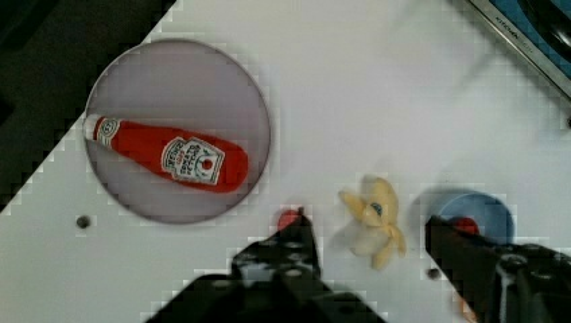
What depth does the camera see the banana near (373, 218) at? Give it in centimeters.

About 56.9 cm

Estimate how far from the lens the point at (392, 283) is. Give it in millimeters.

About 579 mm

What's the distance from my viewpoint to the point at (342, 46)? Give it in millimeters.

About 585 mm

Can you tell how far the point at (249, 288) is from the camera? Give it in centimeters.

About 11.2 cm

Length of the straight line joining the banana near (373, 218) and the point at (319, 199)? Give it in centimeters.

About 7.8 cm

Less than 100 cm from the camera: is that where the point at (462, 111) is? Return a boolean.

True

